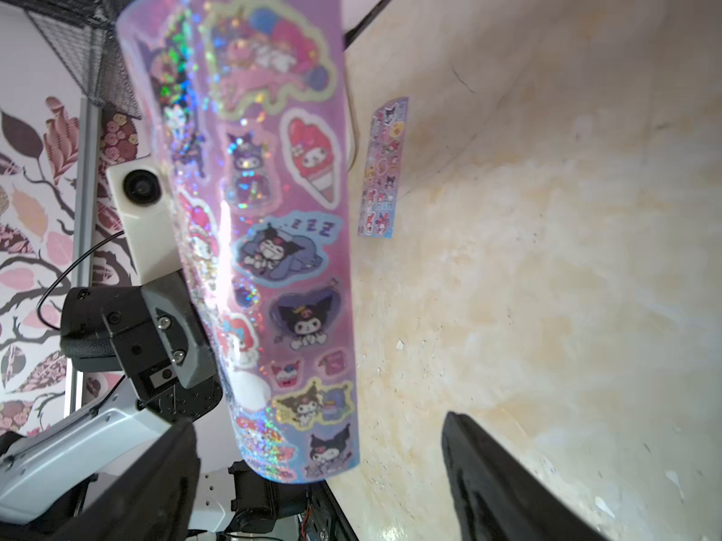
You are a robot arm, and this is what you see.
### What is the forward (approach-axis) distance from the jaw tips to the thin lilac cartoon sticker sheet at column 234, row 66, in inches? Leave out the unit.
0.7

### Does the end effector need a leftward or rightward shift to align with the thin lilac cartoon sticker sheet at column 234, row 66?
left

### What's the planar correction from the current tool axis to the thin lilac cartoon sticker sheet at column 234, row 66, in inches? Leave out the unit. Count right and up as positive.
-0.8, 3.7

